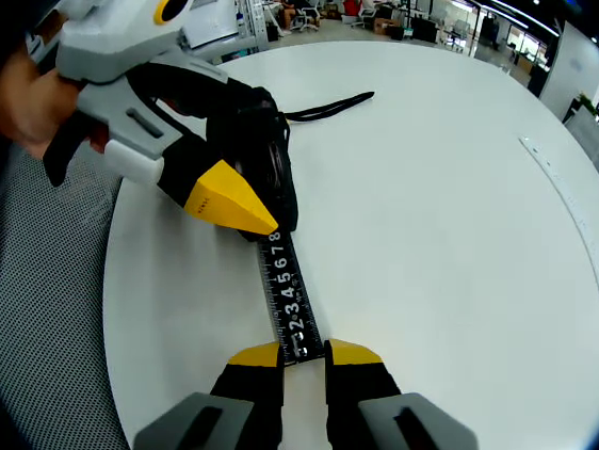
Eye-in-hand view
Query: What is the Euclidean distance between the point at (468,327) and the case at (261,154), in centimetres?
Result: That's roughly 17.5 cm.
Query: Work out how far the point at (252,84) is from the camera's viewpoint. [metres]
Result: Around 0.305 m.
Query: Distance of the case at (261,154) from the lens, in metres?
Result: 0.116 m.
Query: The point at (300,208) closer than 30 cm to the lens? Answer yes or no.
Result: yes
